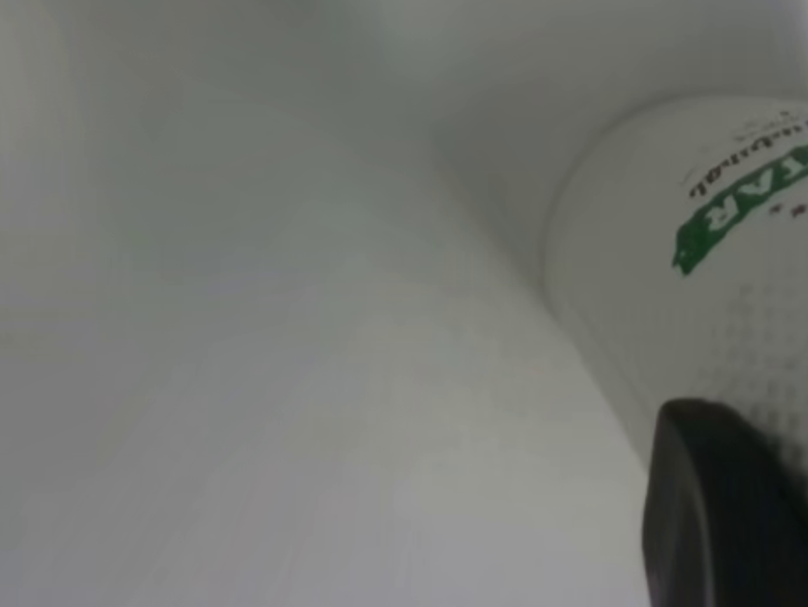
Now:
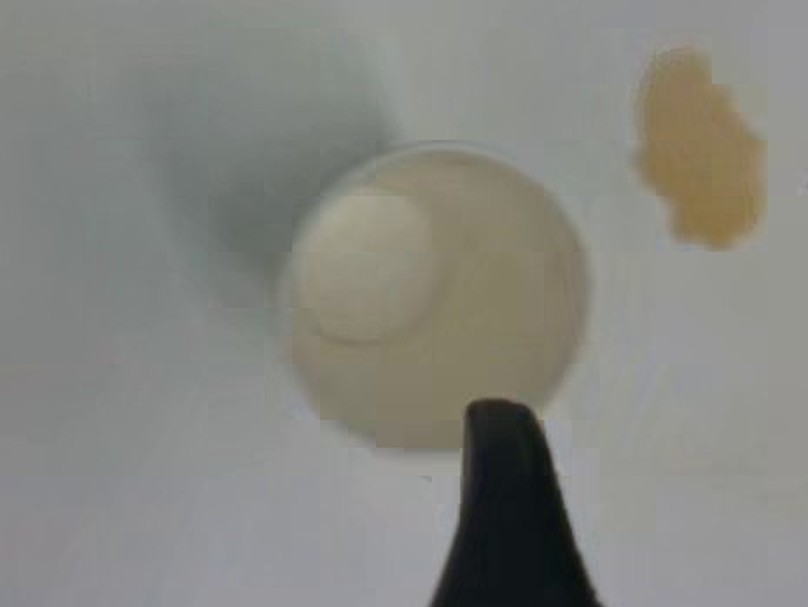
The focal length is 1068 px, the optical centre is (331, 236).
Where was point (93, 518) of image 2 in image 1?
[119, 589]
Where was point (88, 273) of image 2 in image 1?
[140, 181]
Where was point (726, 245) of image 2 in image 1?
out of view
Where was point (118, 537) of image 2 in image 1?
out of view
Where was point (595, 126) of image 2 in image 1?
out of view
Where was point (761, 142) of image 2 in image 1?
out of view
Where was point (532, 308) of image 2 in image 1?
out of view
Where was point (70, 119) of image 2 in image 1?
out of view
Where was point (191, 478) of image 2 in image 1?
[290, 535]
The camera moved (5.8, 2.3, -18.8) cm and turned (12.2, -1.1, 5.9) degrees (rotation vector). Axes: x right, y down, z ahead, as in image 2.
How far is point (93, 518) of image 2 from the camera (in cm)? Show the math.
Match in image 1: (119, 589)
Lens distortion: small
With the camera's turn undone = (119, 589) rotated by (-12.2, 1.1, -5.9) degrees = (173, 885)
Shift in y = 885 − 518 = 367 px
Pixels from centre = 885 − 236 = 649 px
Depth = (focal length × move down − pixels from centre × move ahead) / shift = (1068 × 2.3 − 649 × (-18.8)) / 367 = (2456.4 − (-12201.2)) / 367 = 14657.6 / 367 = 39.9 cm
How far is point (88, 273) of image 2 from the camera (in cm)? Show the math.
Match in image 1: (140, 181)
Lens distortion: small
With the camera's turn undone = (140, 181) rotated by (-12.2, 1.1, -5.9) degrees = (166, 429)
Shift in y = 429 − 273 = 156 px
Pixels from centre = 429 − 236 = 193 px
Depth = (focal length × move down − pixels from centre × move ahead) / shift = (1068 × 2.3 − 193 × (-18.8)) / 156 = (2456.4 − (-3628.4)) / 156 = 6084.8 / 156 = 39.0 cm
